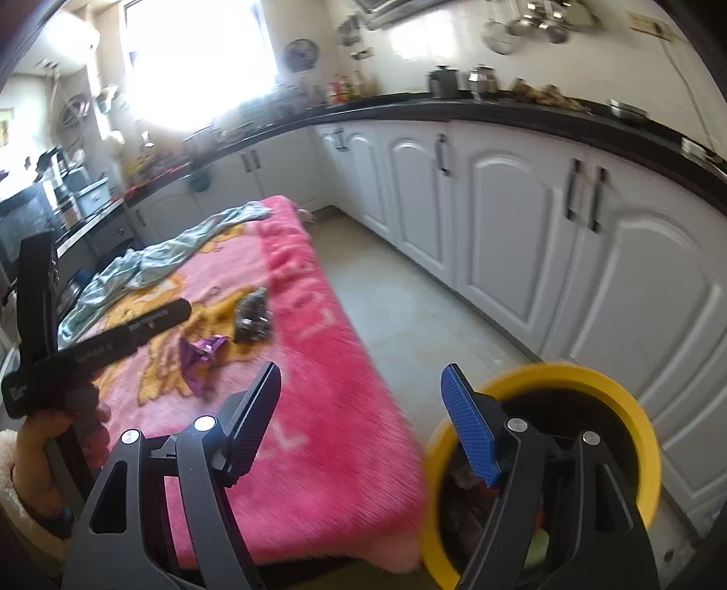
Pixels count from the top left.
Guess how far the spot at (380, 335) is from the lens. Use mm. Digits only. 1041
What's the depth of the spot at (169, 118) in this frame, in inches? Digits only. 54.4
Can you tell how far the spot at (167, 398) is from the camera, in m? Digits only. 0.260
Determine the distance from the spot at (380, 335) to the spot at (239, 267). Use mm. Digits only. 684
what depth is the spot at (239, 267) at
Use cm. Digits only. 45.1
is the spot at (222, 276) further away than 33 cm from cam Yes
